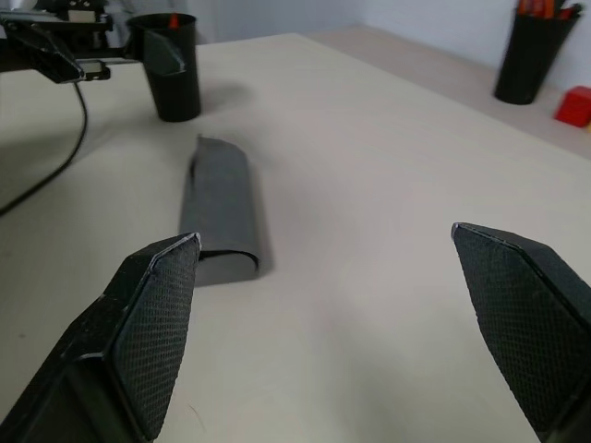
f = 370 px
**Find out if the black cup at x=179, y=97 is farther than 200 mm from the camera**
yes

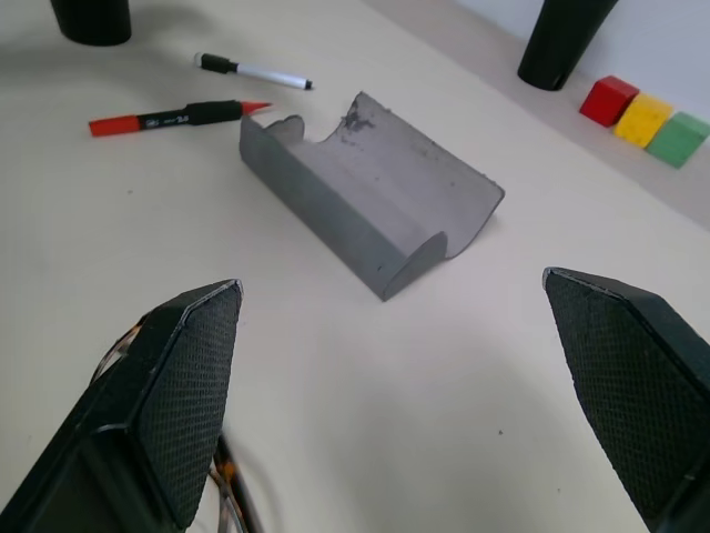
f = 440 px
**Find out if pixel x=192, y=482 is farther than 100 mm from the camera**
no

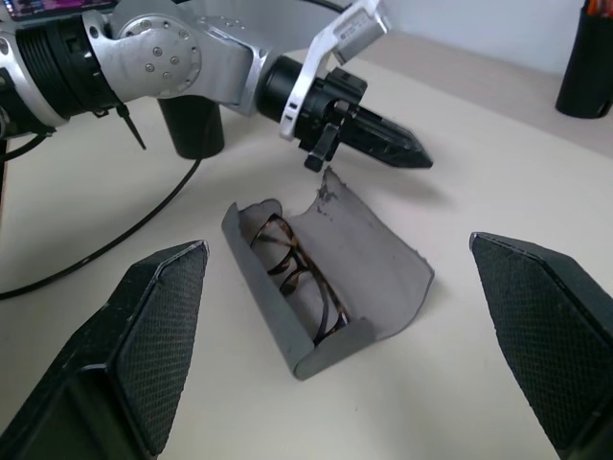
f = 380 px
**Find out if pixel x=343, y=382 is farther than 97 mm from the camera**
yes

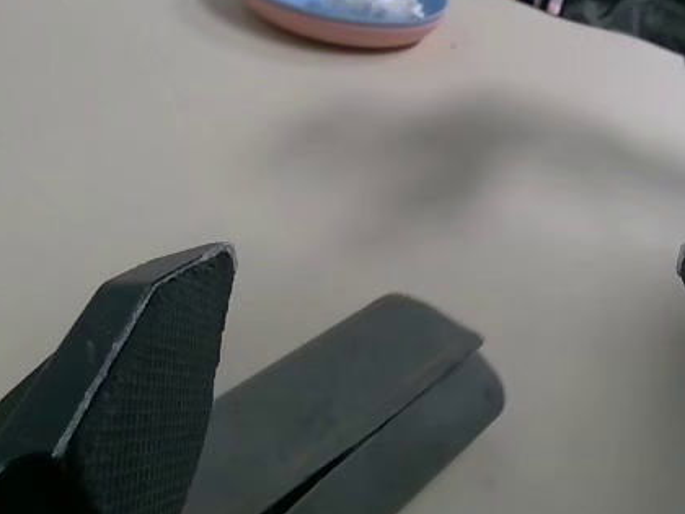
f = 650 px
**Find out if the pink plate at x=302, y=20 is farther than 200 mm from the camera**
yes

